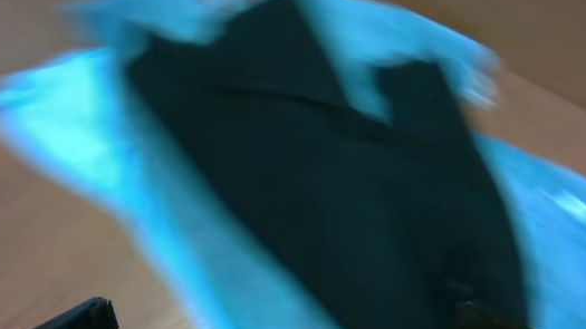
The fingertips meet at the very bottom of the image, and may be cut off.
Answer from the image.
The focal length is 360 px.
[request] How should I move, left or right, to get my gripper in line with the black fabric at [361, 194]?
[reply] right
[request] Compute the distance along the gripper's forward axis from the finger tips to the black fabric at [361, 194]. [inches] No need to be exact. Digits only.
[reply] 9
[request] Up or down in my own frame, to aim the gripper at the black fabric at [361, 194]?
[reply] down
